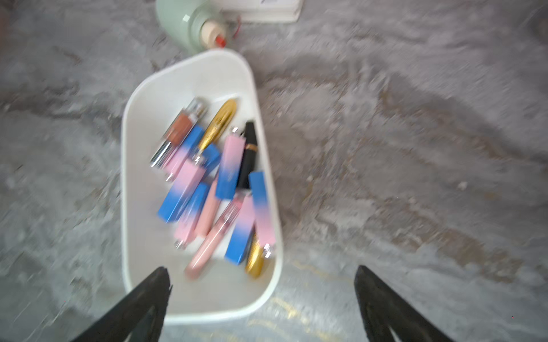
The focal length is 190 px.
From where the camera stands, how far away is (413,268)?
18.6 cm

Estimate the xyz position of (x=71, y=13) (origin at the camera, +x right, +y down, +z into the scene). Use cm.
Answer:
(-43.6, -32.9, 43.3)

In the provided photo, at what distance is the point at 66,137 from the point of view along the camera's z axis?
36.1 cm

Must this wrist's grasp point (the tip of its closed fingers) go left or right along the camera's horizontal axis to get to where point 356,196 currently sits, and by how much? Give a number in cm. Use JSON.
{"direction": "right", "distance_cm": 10.0}

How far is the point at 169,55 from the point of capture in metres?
0.324

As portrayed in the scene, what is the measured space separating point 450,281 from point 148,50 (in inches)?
19.95

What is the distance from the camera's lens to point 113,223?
29.4 centimetres

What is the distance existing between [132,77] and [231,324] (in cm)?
39.2

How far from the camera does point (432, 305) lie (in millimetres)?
177

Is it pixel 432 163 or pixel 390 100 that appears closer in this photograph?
pixel 432 163

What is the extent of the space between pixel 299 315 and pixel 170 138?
0.246 m

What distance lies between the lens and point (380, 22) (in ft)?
0.773

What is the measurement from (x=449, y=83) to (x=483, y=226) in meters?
0.138

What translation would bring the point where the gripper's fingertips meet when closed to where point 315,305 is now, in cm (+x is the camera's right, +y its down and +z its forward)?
(5.4, 8.4, 10.8)

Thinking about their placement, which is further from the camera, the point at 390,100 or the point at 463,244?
the point at 390,100

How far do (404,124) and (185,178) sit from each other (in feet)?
0.864

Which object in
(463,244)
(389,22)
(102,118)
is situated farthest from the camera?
(102,118)

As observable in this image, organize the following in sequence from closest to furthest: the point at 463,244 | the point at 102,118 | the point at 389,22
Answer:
1. the point at 463,244
2. the point at 389,22
3. the point at 102,118

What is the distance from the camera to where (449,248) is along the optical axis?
7.14 inches

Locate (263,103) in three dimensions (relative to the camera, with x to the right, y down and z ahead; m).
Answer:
(0.000, -0.082, 0.260)

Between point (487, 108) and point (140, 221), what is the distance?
1.260 feet

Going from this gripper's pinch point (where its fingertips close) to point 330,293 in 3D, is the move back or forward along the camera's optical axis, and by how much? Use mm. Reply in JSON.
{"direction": "forward", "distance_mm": 106}

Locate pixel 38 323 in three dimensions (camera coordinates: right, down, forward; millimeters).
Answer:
(-350, 225, 298)

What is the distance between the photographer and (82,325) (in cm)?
27.5

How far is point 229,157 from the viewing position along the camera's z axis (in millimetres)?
225

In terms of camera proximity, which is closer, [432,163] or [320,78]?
[432,163]

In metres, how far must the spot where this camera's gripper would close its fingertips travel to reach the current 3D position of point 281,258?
0.067
